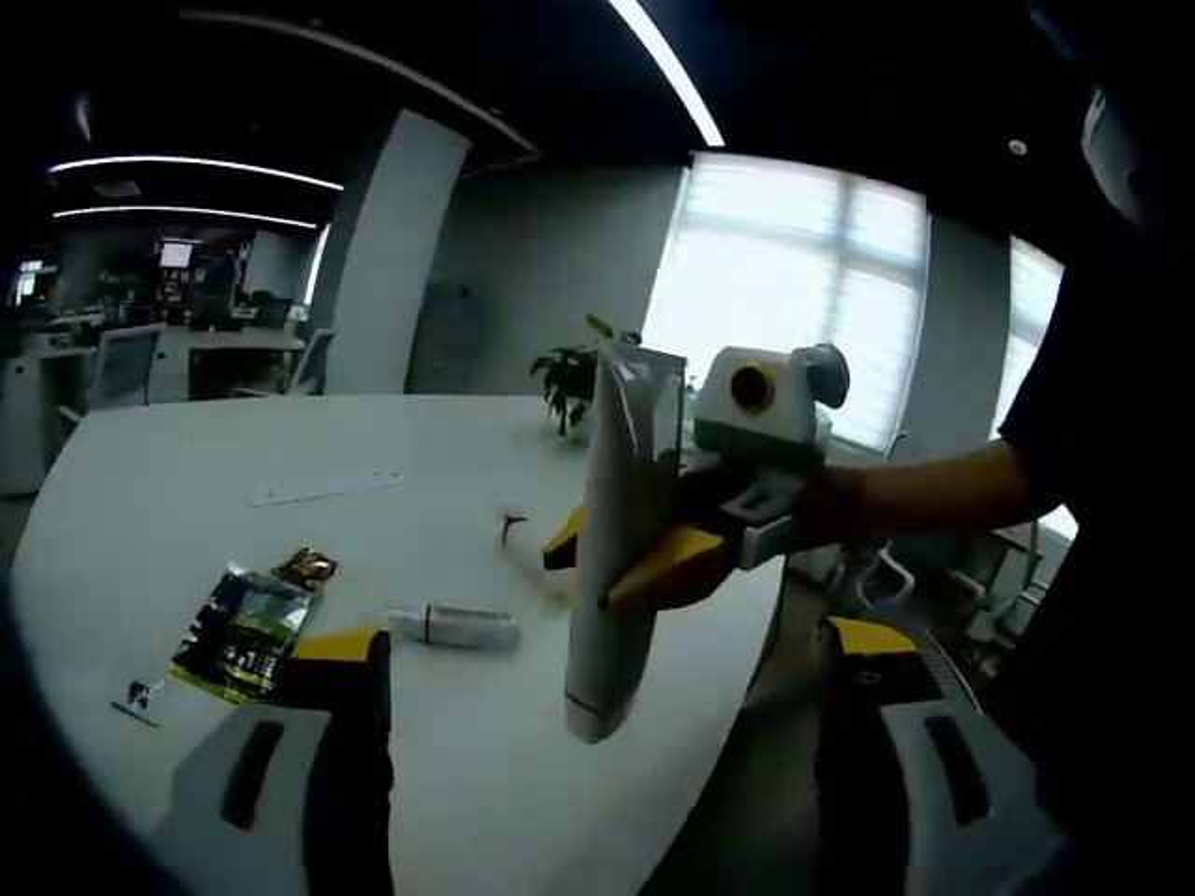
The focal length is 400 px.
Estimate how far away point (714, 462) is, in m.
0.221
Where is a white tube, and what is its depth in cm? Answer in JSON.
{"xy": [615, 544], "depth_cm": 13.1}
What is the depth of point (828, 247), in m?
2.026
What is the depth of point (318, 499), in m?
0.452
